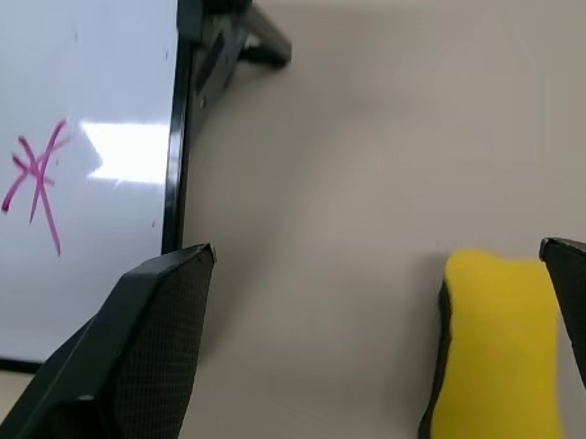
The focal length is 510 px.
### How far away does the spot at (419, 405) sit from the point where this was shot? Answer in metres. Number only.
0.194

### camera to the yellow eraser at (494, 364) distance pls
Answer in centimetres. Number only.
16.9

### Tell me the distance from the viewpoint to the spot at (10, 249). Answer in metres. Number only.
0.169

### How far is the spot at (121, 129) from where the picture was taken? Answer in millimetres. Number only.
163

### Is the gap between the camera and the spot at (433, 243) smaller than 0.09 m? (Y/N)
N

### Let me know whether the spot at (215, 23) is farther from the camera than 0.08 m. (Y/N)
Y

